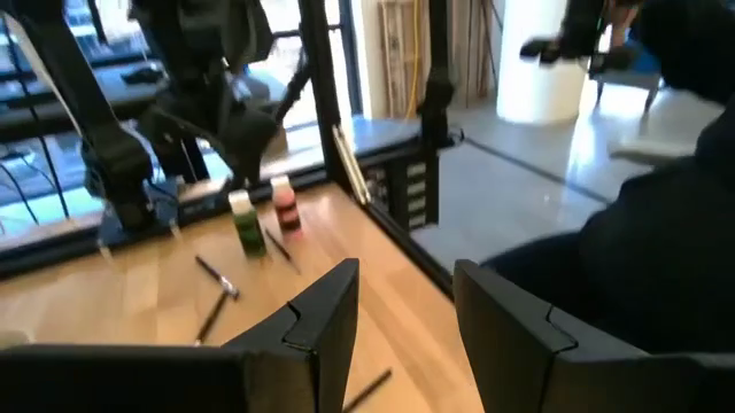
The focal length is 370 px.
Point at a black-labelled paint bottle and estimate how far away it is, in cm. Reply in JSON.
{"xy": [244, 211], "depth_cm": 52.0}
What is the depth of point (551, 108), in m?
3.343
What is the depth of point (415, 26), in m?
3.455
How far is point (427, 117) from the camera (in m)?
0.799
